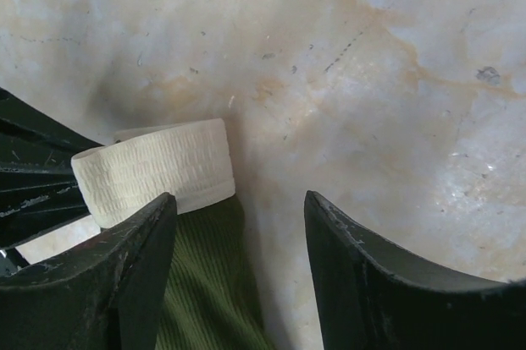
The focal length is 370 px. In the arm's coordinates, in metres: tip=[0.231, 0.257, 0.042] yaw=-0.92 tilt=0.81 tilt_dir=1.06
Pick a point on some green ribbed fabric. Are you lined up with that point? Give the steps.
Green ribbed fabric: pixel (211, 316)
Where the gripper would land, going straight down: (264, 184)
Offset right in the picture ≈ -0.021 m
Offset up in the picture ≈ -0.063 m
Picture right, in the arm's axes = (cos(yaw), sin(yaw)) = (cos(-0.92), sin(-0.92)) = (0.606, -0.796)
Picture up, in the arm's axes = (-sin(yaw), cos(yaw)) = (0.796, 0.606)
Move = offset right × picture right + offset up × picture up = -0.021 × (0.606, -0.796) + (-0.063) × (0.796, 0.606) = (-0.063, -0.021) m
Goal = tip + move = (0.231, 0.257) + (-0.063, -0.021) = (0.168, 0.236) m
Distance to move = √((-0.063)² + (-0.021)²) = 0.066 m
Lined up (within 0.02 m)? 0.066 ≥ 0.02, so no
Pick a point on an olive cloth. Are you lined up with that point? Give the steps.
Olive cloth: pixel (171, 159)
Where the gripper would land, going straight down: (264, 184)
Offset right in the picture ≈ -0.026 m
Offset up in the picture ≈ 0.016 m
Picture right, in the arm's axes = (cos(yaw), sin(yaw)) = (cos(-0.92), sin(-0.92)) = (0.606, -0.796)
Picture up, in the arm's axes = (-sin(yaw), cos(yaw)) = (0.796, 0.606)
Move = offset right × picture right + offset up × picture up = -0.026 × (0.606, -0.796) + 0.016 × (0.796, 0.606) = (-0.003, 0.030) m
Goal = tip + move = (0.231, 0.257) + (-0.003, 0.030) = (0.228, 0.287) m
Distance to move = √((-0.003)² + 0.030²) = 0.030 m
Lined up (within 0.02 m)? 0.030 ≥ 0.02, so no
